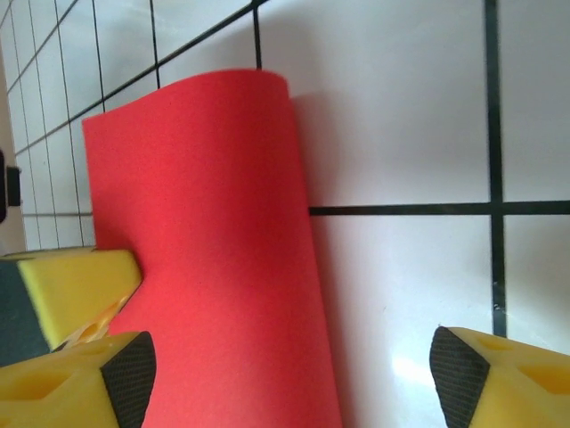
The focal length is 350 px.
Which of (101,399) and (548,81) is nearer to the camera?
(101,399)

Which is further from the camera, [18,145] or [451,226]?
[18,145]

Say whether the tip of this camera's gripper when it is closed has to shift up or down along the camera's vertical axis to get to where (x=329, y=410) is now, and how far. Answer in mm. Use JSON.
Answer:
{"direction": "down", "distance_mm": 45}

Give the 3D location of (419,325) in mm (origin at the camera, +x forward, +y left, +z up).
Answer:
(128, -49, -39)

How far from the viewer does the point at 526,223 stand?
0.10 m

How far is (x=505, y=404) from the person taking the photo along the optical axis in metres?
0.06

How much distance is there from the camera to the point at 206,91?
0.427 ft

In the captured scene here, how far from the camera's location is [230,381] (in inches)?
5.34

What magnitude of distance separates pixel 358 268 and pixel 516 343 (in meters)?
0.07

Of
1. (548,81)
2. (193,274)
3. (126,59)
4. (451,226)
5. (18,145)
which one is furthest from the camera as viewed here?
(18,145)

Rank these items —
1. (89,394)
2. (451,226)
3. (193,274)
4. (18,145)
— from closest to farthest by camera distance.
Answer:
(89,394), (451,226), (193,274), (18,145)

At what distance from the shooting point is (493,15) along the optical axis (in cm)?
10.2

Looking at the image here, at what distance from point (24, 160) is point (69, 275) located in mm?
532

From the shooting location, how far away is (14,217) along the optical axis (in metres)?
0.60

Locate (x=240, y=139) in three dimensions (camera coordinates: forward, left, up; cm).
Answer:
(13.1, 1.7, 2.9)

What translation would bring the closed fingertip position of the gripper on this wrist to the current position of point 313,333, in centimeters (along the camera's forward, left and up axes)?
(4.8, -0.9, -1.2)

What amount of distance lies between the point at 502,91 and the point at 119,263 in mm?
149

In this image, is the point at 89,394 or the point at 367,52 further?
the point at 367,52

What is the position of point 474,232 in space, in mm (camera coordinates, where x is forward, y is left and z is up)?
(112, -61, -5)

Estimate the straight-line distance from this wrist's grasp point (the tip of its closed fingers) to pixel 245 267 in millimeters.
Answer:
45

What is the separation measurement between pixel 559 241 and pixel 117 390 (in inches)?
4.70

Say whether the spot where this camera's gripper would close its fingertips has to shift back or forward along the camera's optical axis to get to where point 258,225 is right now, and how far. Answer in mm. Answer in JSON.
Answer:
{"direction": "forward", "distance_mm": 40}

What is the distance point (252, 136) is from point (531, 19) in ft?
0.30

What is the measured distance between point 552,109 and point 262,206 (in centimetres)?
9.4

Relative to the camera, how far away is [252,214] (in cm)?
13.2

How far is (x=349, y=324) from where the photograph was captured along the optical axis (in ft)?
0.49

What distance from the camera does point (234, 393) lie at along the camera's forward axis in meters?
0.14
